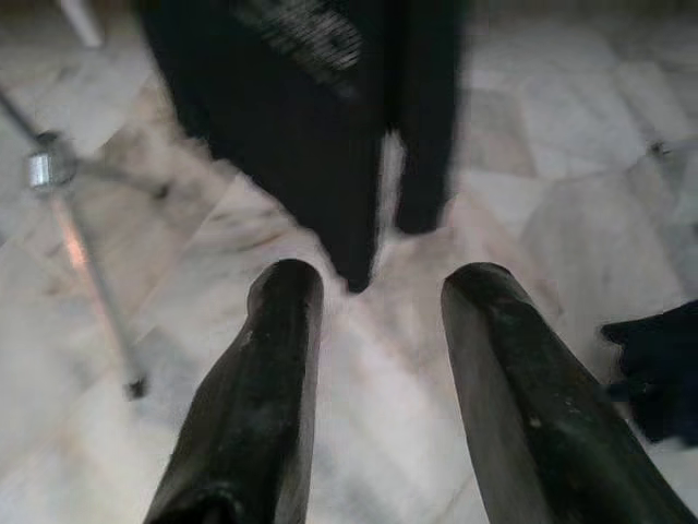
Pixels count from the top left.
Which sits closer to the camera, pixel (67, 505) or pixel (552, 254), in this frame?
pixel (67, 505)
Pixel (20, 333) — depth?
76.2 cm
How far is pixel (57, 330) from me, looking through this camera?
76.4 cm
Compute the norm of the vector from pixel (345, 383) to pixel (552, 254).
47.2 cm
